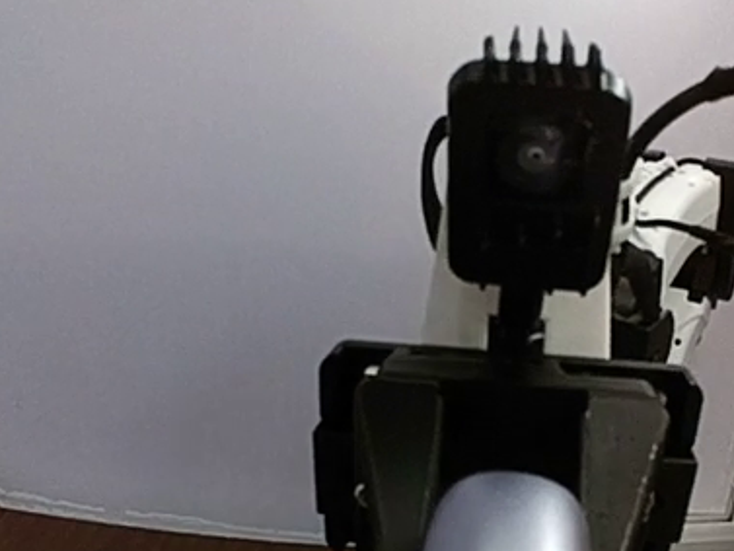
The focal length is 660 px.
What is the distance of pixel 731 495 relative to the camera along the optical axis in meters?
0.692

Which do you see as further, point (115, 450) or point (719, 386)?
point (115, 450)

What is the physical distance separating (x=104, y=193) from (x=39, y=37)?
0.199 m

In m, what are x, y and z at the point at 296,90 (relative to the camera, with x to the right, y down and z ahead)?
(-0.072, -0.186, 0.644)

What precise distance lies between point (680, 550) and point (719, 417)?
16.3cm

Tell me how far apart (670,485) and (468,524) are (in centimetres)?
8.4

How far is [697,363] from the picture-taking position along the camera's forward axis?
0.665 m

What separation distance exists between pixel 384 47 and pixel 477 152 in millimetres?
540

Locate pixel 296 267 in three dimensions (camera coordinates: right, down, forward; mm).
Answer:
(-73, -8, 682)

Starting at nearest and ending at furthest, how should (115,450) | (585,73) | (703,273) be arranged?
(585,73) → (703,273) → (115,450)

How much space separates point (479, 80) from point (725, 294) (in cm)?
42.1

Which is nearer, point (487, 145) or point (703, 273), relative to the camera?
point (487, 145)

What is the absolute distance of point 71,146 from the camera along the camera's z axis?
675 millimetres

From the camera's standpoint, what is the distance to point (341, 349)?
0.173m

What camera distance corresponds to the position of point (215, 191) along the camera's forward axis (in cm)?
67.3

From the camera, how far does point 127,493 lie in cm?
76.3

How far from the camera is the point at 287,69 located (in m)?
0.640

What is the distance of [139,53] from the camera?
0.648 m

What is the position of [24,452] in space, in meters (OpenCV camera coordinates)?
(-0.456, 0.219, 0.765)

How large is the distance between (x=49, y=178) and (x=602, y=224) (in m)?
0.698

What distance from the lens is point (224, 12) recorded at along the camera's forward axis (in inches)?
24.94

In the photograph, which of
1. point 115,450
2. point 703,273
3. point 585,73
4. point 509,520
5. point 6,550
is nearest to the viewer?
point 509,520
